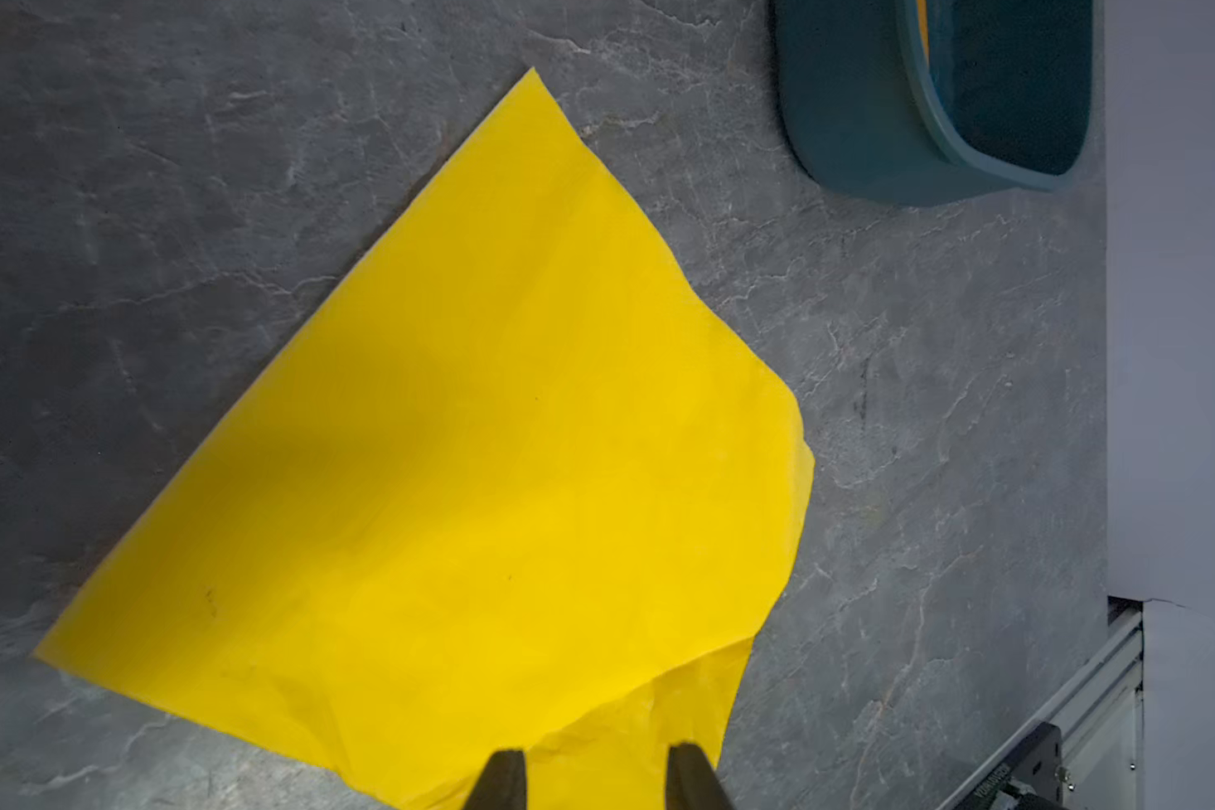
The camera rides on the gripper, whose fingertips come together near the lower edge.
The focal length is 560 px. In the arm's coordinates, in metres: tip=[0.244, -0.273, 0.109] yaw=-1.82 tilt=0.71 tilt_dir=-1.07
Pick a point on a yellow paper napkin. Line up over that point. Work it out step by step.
Yellow paper napkin: pixel (468, 491)
Spot straight below the gripper: (418, 641)
Gap right in the image ≈ 0.015 m
Gap up in the image ≈ 0.042 m
Image right, in the arm's axes = (cos(yaw), sin(yaw)) = (cos(-1.82), sin(-1.82)) = (-0.247, -0.969)
Image up, in the arm's axes = (-sin(yaw), cos(yaw)) = (0.969, -0.247)
Move = gap right · image right + gap up · image up = 0.015 · (-0.247, -0.969) + 0.042 · (0.969, -0.247) = (0.037, -0.025) m
Goal = tip + move = (0.244, -0.273) + (0.037, -0.025) = (0.281, -0.298) m
Distance to move = √(0.037² + (-0.025)²) = 0.045 m
Lined up already (within 0.02 m)? 0.045 ≥ 0.02, so no
